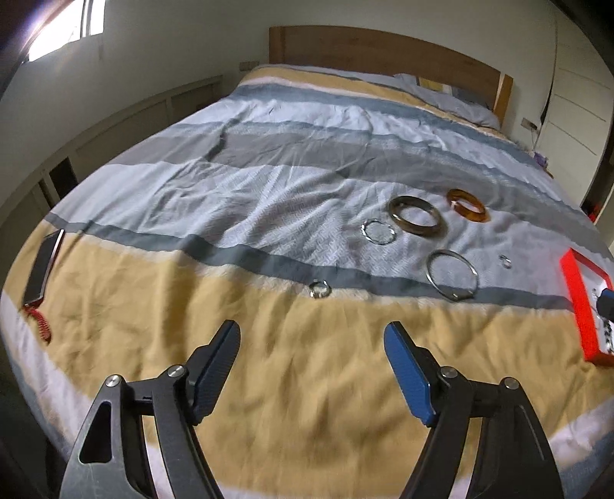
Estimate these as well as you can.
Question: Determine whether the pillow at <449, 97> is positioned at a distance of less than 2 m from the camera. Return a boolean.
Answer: true

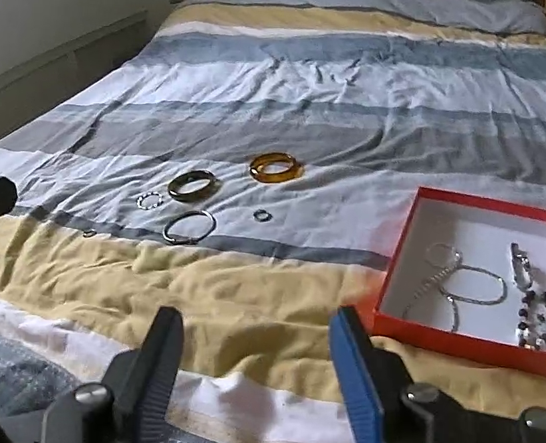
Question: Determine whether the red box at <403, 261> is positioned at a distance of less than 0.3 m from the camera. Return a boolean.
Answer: false

